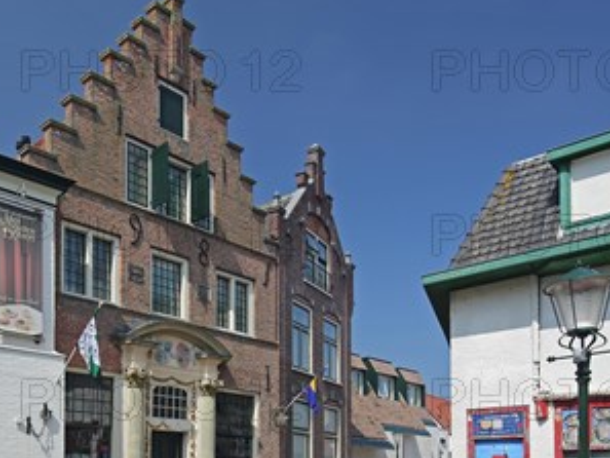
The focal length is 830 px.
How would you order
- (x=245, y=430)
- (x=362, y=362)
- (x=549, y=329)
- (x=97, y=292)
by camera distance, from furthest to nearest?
(x=362, y=362) → (x=245, y=430) → (x=97, y=292) → (x=549, y=329)

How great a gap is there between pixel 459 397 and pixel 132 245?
27.9ft

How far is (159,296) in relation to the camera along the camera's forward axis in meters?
21.0

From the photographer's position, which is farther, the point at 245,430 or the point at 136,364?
the point at 245,430

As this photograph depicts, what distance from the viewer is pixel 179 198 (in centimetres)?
2231

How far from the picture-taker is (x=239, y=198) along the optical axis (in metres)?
24.7

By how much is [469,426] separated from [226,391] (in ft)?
27.2

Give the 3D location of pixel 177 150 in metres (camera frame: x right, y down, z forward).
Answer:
(-3.46, -2.10, 22.47)

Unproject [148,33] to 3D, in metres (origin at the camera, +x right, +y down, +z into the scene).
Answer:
(-4.17, -5.18, 22.26)

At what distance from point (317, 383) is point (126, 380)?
33.5 ft

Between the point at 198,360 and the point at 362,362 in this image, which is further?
the point at 362,362

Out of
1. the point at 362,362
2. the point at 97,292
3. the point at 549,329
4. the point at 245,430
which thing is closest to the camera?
the point at 549,329

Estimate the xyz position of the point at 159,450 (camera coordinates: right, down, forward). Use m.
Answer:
(-3.63, 5.54, 20.19)

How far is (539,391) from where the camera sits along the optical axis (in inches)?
619

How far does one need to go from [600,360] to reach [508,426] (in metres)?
2.11

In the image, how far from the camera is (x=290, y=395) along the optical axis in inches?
1022

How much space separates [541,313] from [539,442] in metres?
2.41

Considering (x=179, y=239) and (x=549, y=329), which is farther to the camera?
(x=179, y=239)

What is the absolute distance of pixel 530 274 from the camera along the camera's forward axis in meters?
16.3

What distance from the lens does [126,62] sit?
69.4ft

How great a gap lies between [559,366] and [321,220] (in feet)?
50.6

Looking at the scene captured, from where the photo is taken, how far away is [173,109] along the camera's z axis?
22.7 meters

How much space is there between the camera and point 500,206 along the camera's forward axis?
699 inches
